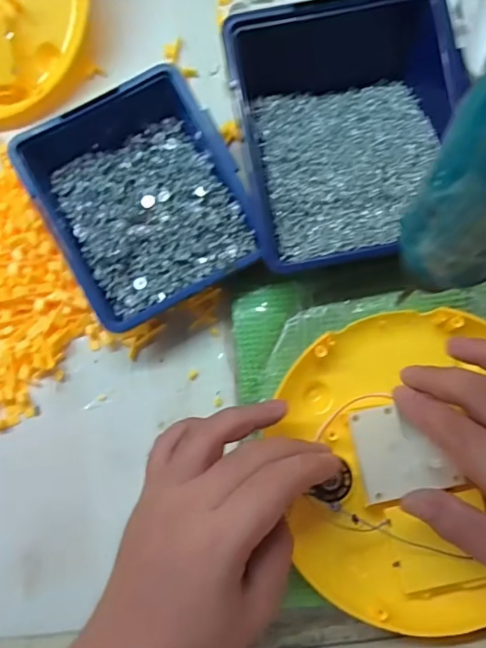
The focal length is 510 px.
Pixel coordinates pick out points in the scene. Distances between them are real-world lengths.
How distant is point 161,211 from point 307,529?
22.7 centimetres

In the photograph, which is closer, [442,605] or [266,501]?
[266,501]

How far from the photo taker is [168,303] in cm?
33.8

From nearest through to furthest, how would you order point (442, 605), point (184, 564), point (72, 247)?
point (184, 564), point (442, 605), point (72, 247)

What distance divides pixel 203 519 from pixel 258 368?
0.398ft

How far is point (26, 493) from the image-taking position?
358 millimetres

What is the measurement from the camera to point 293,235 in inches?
13.00

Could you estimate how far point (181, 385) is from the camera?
0.356 metres

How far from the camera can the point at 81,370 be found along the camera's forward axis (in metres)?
0.366

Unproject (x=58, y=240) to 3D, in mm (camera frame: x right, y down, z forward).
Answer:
(-115, -52, 331)

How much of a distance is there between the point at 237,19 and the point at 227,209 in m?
0.114

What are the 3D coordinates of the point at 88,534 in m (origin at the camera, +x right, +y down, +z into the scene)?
(-0.104, 0.142, 0.349)

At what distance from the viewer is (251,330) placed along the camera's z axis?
1.134ft

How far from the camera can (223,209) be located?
1.108 ft

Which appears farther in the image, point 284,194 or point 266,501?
point 284,194

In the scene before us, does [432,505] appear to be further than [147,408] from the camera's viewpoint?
No

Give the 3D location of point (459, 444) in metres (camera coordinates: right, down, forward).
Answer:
(0.110, 0.061, 0.249)

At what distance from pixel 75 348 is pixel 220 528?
0.608ft

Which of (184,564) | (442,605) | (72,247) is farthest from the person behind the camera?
(72,247)

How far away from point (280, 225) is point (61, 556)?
266 millimetres

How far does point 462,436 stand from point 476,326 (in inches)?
3.30

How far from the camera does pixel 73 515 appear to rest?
0.353 metres

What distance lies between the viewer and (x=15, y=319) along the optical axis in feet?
1.211
